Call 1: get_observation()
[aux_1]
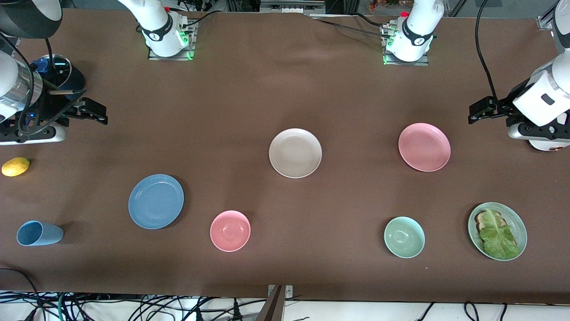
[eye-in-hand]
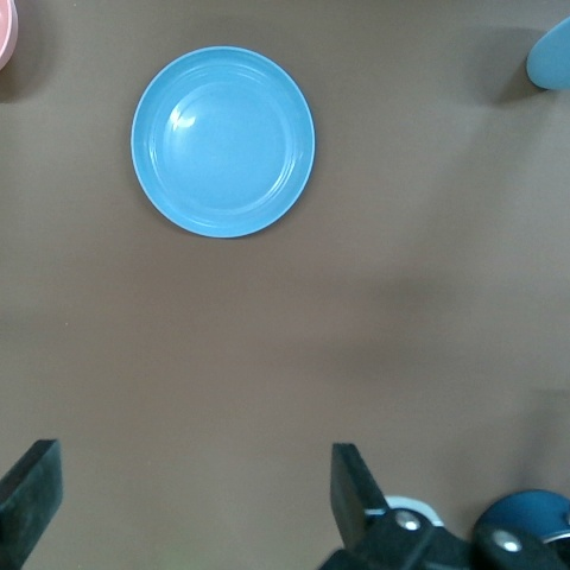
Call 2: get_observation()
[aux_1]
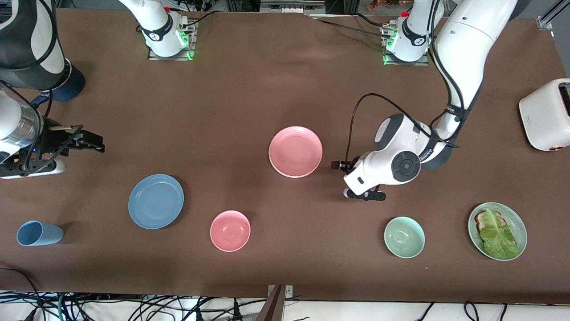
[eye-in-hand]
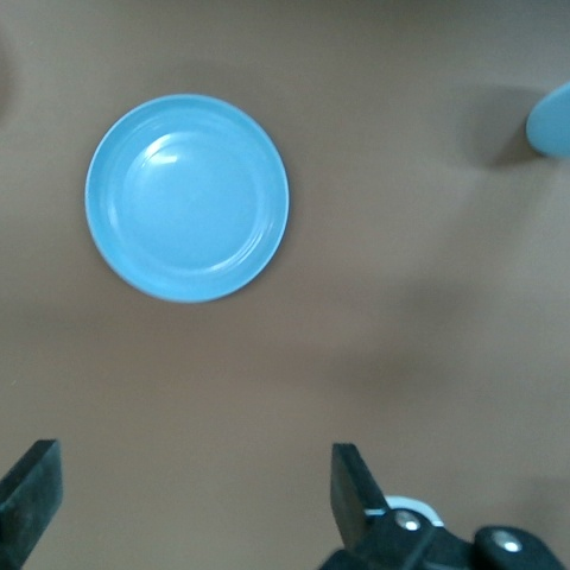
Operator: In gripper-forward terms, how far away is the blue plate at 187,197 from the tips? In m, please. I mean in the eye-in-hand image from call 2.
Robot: 0.320 meters
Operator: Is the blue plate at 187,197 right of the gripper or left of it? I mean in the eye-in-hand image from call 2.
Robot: left
